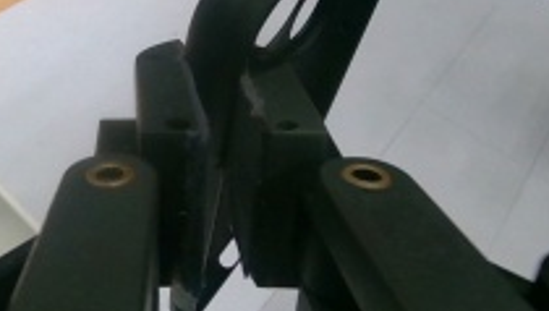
distance camera to the point at (158, 14) - 471 millimetres
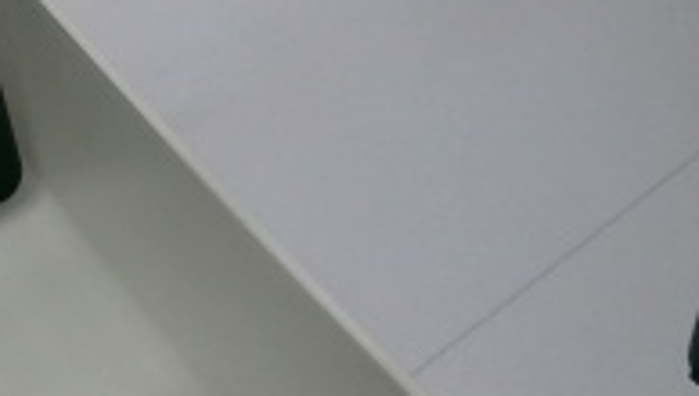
distance camera to the point at (52, 243) - 276 millimetres
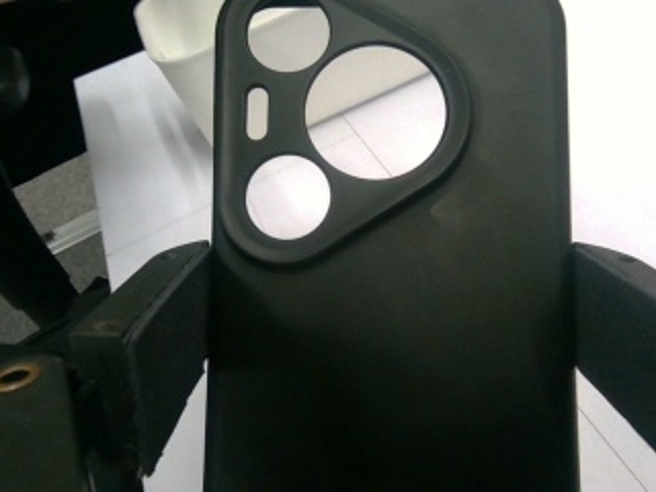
distance camera to the point at (357, 308) - 84 millimetres
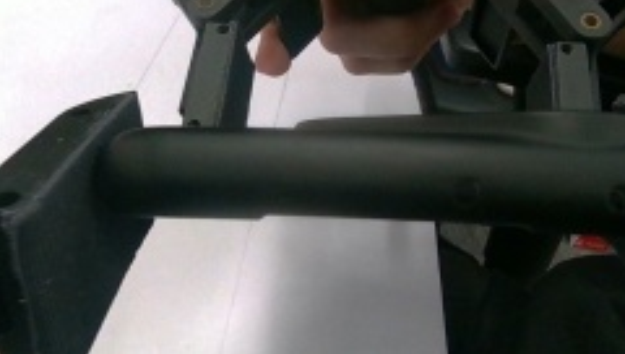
distance camera to the point at (532, 204) - 78 millimetres
